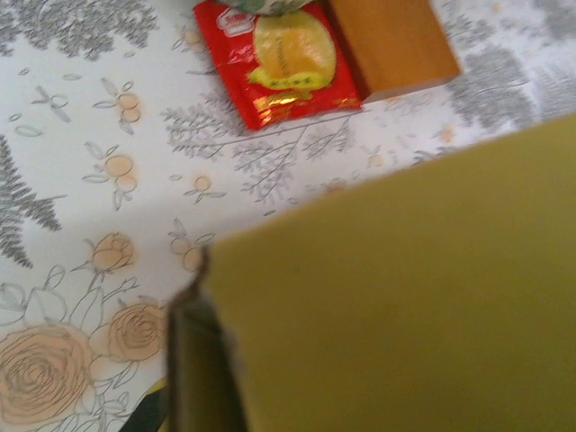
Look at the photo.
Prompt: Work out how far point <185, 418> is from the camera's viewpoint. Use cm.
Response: It's roughly 5.9cm from the lens.

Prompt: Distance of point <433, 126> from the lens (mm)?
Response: Looks like 301mm.

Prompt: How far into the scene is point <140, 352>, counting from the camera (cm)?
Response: Looks like 16.4cm.

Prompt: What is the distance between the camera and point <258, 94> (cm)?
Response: I'd say 21.0cm.

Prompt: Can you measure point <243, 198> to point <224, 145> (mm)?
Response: 34mm or so.

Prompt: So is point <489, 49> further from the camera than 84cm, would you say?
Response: no

